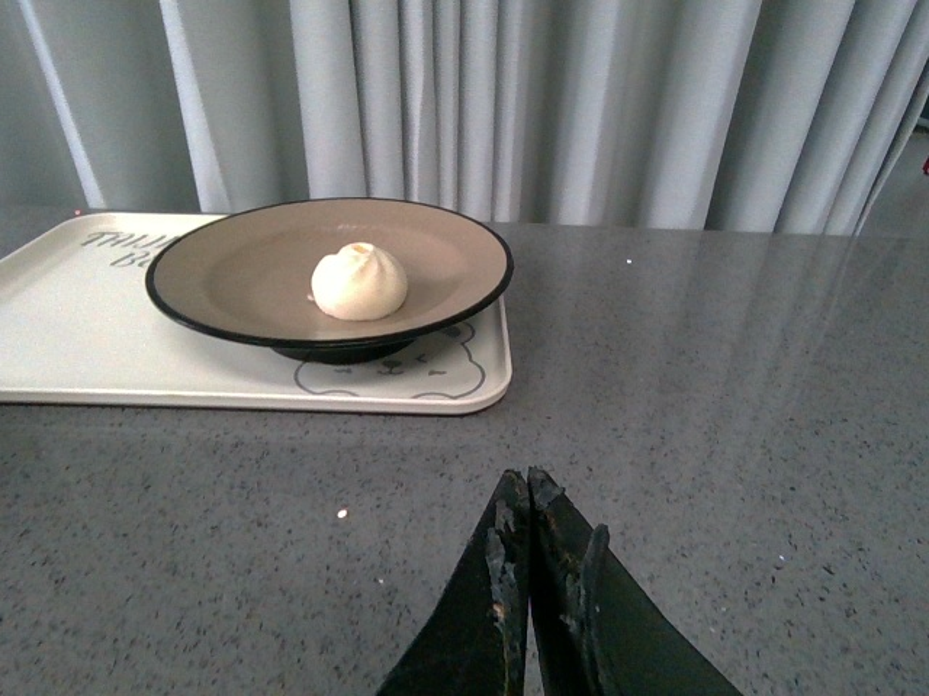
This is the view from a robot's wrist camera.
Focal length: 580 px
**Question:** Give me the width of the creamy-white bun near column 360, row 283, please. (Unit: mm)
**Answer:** 60

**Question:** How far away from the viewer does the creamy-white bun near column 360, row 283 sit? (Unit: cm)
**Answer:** 35

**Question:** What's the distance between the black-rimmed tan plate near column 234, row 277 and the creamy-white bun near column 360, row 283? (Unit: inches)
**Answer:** 4

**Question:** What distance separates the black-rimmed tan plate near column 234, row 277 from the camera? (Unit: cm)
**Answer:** 39

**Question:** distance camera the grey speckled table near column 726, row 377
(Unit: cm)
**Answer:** 37

